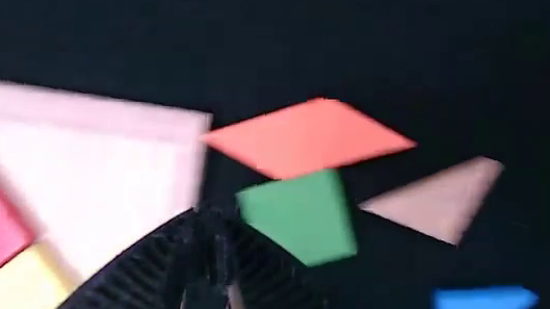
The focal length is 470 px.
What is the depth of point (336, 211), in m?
0.177
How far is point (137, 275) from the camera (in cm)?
10.4
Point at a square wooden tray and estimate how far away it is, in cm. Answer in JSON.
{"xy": [64, 98], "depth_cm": 18.1}
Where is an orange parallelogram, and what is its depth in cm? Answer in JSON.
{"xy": [308, 135], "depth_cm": 17.9}
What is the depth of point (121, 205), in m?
0.188
